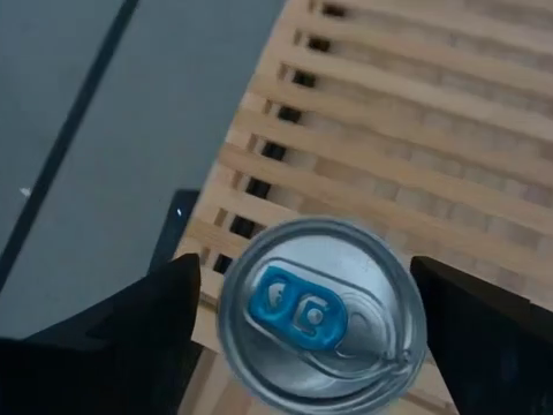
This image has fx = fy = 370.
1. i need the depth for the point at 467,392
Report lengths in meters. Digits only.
0.082
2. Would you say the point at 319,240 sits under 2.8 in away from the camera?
no
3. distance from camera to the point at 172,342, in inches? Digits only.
3.3
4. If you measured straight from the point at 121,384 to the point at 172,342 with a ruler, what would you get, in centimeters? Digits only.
2.2
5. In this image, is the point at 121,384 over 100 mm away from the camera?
no
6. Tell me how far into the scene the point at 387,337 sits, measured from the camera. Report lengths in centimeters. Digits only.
8.7
